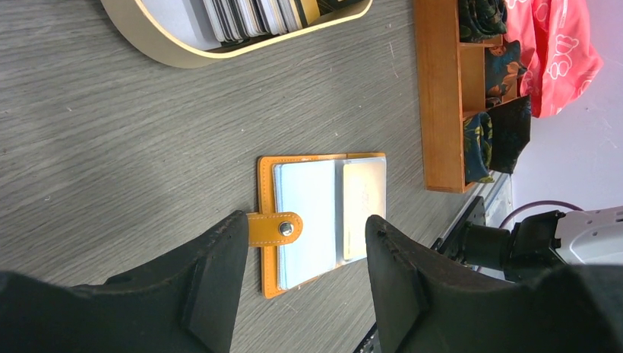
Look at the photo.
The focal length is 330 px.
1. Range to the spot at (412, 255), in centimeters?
9.1 centimeters
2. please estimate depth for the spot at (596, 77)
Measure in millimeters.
562 millimeters
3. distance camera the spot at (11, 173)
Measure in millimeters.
139 millimeters
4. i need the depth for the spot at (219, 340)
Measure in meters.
0.100 meters
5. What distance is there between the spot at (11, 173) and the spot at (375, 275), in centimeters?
15.8 centimeters
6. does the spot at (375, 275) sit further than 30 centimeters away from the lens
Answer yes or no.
no
